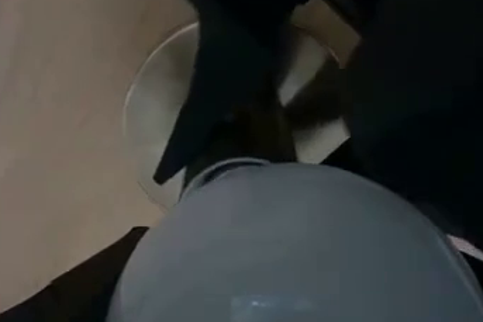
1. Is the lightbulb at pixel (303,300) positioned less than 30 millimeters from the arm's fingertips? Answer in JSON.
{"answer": false}
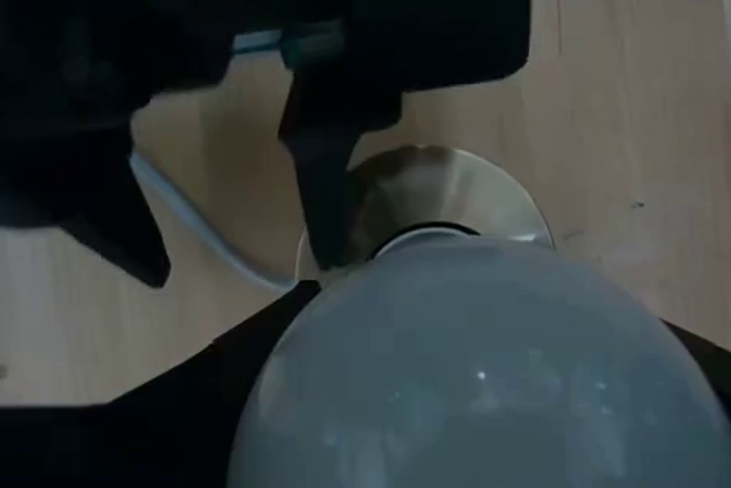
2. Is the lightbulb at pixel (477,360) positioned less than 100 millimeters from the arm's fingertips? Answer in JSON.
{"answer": true}
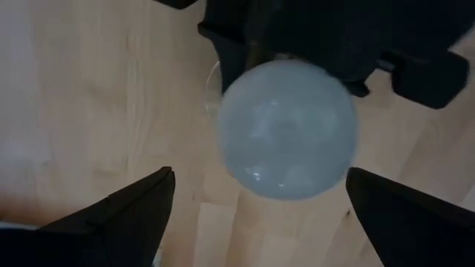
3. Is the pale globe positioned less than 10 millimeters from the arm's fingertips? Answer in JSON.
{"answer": false}
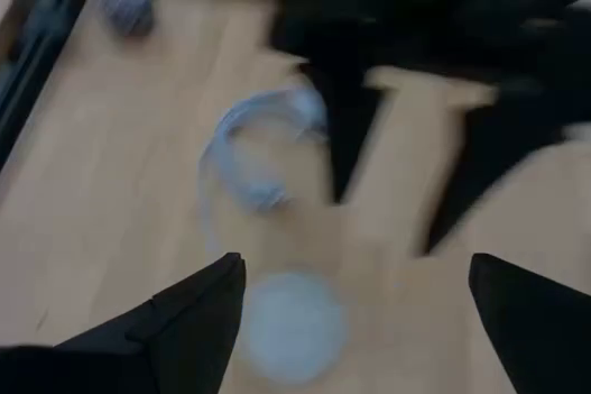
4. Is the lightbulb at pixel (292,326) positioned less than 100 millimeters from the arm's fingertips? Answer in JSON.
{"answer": false}
